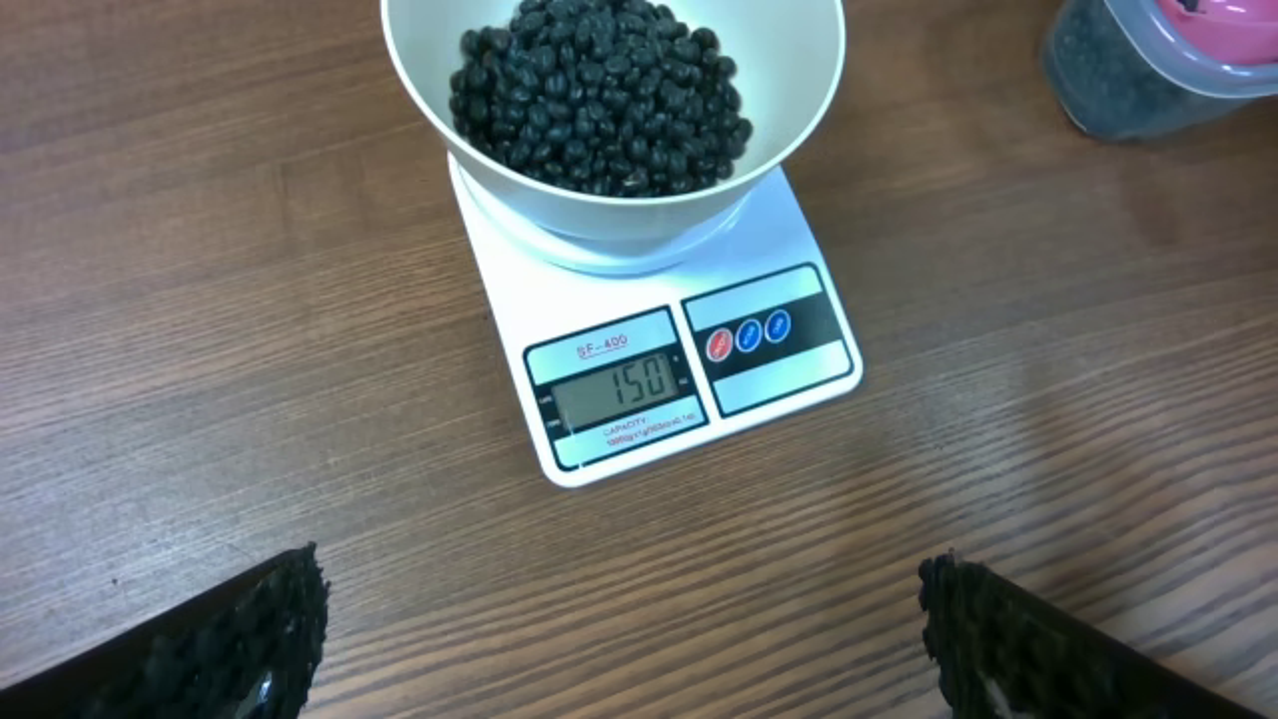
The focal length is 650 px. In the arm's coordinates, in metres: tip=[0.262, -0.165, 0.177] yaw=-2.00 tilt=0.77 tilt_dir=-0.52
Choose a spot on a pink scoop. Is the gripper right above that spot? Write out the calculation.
Pink scoop: pixel (1245, 42)
Spot straight below the gripper: (597, 575)
Offset right in the image ~ 0.295 m
Offset up in the image ~ 0.242 m
Image right, in the arm's axes = (cos(yaw), sin(yaw)) = (cos(-2.00), sin(-2.00)) = (-0.416, -0.909)
Image up, in the arm's axes = (-sin(yaw), cos(yaw)) = (0.909, -0.416)
Move = offset right * image right + offset up * image up = 0.295 * (-0.416, -0.909) + 0.242 * (0.909, -0.416) = (0.097, -0.369) m
Target = tip + move = (0.262, -0.165) + (0.097, -0.369) = (0.359, -0.534) m
Distance to move = sqrt(0.097**2 + (-0.369)**2) = 0.382 m
Lined up (within 0.02 m)? 0.382 >= 0.02, so no
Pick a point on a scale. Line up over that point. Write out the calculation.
Scale: pixel (675, 338)
Spot straight below the gripper: (597, 575)
Offset right in the image ~ 0.031 m
Offset up in the image ~ 0.100 m
Image right, in the arm's axes = (cos(yaw), sin(yaw)) = (cos(-2.00), sin(-2.00)) = (-0.416, -0.909)
Image up, in the arm's axes = (-sin(yaw), cos(yaw)) = (0.909, -0.416)
Move = offset right * image right + offset up * image up = 0.031 * (-0.416, -0.909) + 0.100 * (0.909, -0.416) = (0.078, -0.070) m
Target = tip + move = (0.262, -0.165) + (0.078, -0.070) = (0.340, -0.235) m
Distance to move = sqrt(0.078**2 + (-0.070)**2) = 0.105 m
Lined up before moving (within 0.02 m)? 0.105 >= 0.02, so no
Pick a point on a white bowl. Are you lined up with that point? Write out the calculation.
White bowl: pixel (783, 38)
Spot straight below the gripper: (597, 575)
Offset right in the image ~ 0.070 m
Offset up in the image ~ 0.219 m
Image right, in the arm's axes = (cos(yaw), sin(yaw)) = (cos(-2.00), sin(-2.00)) = (-0.416, -0.909)
Image up, in the arm's axes = (-sin(yaw), cos(yaw)) = (0.909, -0.416)
Move = offset right * image right + offset up * image up = 0.070 * (-0.416, -0.909) + 0.219 * (0.909, -0.416) = (0.170, -0.155) m
Target = tip + move = (0.262, -0.165) + (0.170, -0.155) = (0.432, -0.320) m
Distance to move = sqrt(0.170**2 + (-0.155)**2) = 0.230 m
Lined up (within 0.02 m)? 0.230 >= 0.02, so no
